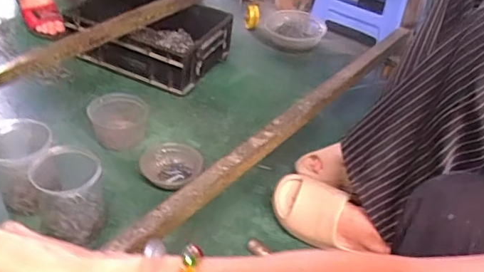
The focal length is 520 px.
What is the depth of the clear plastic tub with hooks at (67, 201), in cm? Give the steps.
Opposite edges: (67, 145), (67, 241)
Actual size ≈ 15.7 cm
Size in pixels = 241 − 145 = 96 px
Depth = focal length × actual size ÷ size in pixels = 520 × 15.7 ÷ 96 = 85.0 cm
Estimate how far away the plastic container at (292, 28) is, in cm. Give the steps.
Opposite edges: (258, 24), (325, 35)
Actual size ≈ 18.9 cm
Size in pixels = √((325 − 258)² + (35 − 24)²) = 68 px
Depth = focal length × actual size ÷ size in pixels = 520 × 18.9 ÷ 68 = 144.5 cm
